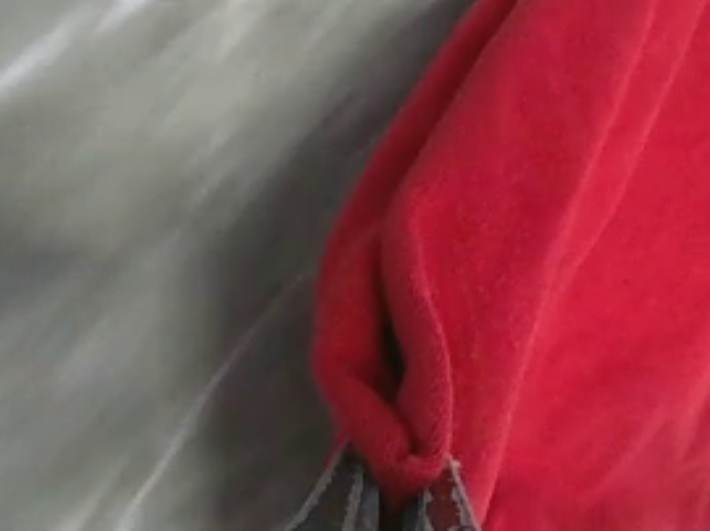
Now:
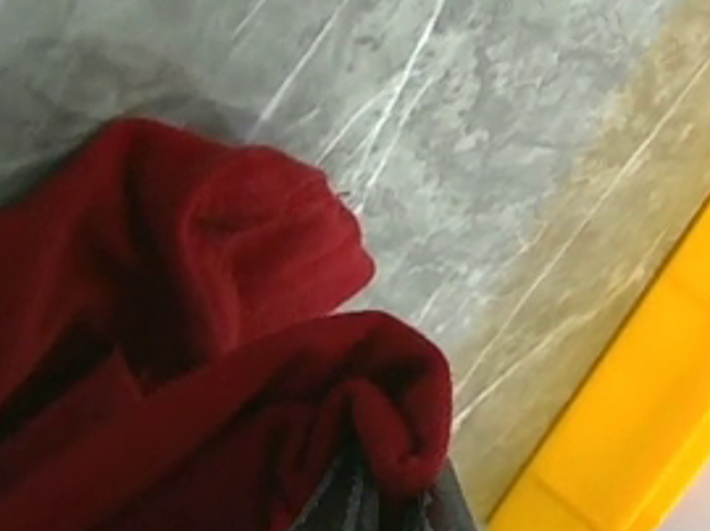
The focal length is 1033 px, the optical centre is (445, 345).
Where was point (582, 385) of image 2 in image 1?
out of view
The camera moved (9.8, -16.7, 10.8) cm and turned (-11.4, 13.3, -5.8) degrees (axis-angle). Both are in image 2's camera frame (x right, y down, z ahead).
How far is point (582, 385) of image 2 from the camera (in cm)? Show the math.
Same point in image 1: out of view, so can't triangulate
Depth ≈ 53.3 cm
